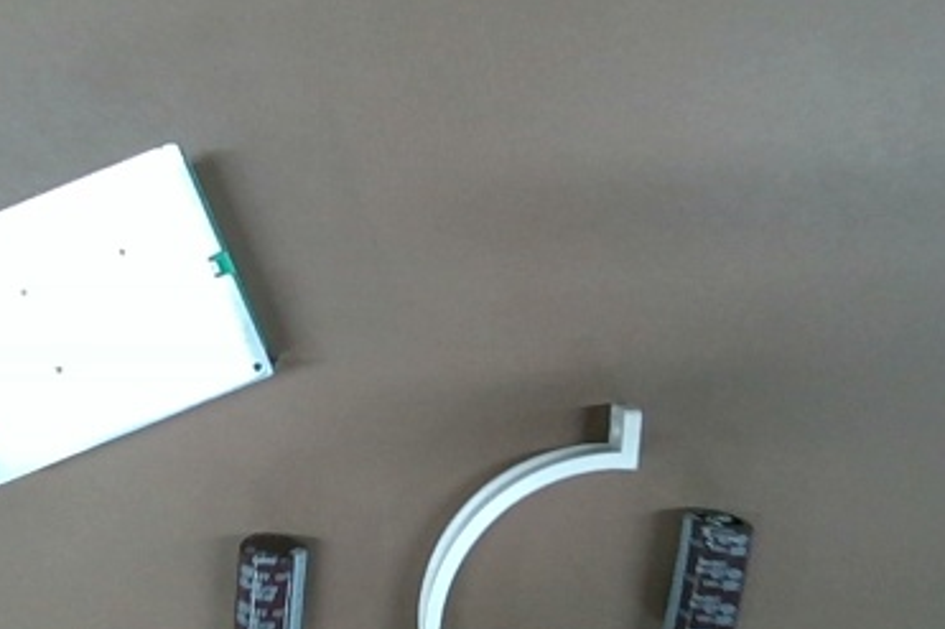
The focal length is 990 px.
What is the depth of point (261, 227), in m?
0.42
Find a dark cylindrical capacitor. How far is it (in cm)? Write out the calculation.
Position in the image: (271, 569)
Edge pixels: (238, 593), (304, 598)
Span in the image = sqrt((304 - 238)^2 + (598 - 593)^2) = 66 px
Real span ≈ 2.8 cm
Distance = focal length * real span / span in the image = 990 * 2.8 / 66 = 42.0 cm
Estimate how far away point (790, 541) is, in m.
0.46
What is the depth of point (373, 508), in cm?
44.6
